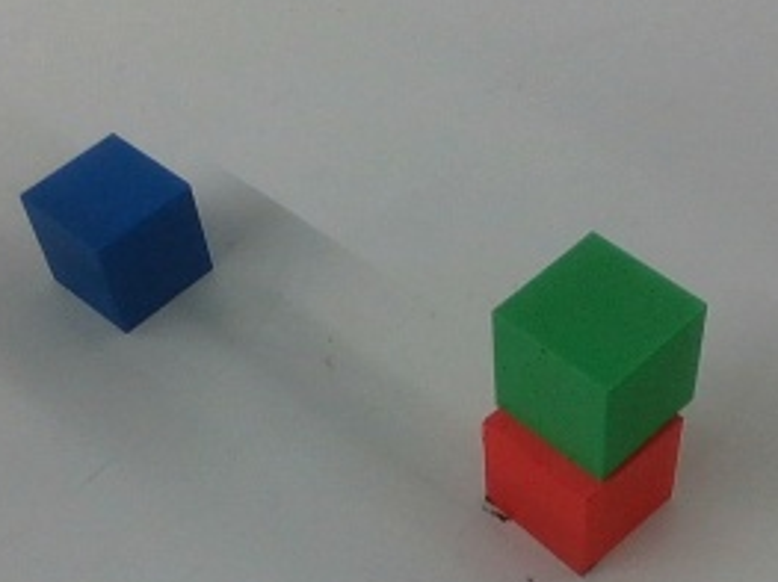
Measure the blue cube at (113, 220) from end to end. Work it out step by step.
Actual span ≈ 7.0 cm
Endpoints: (71, 161), (171, 301)
Apparent span = √((171 − 71)² + (301 − 161)²) = 172 px
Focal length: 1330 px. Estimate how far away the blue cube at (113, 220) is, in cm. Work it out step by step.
Depth = focal length × actual span ÷ apparent span = 1330 × 7.0 ÷ 172 = 54.1 cm
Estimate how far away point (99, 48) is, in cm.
68.4
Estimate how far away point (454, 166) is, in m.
0.620
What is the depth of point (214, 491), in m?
0.513
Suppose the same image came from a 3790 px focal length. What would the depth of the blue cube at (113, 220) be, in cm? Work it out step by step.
Depth = focal length × actual span ÷ apparent span = 3790 × 7.0 ÷ 172 = 154.2 cm
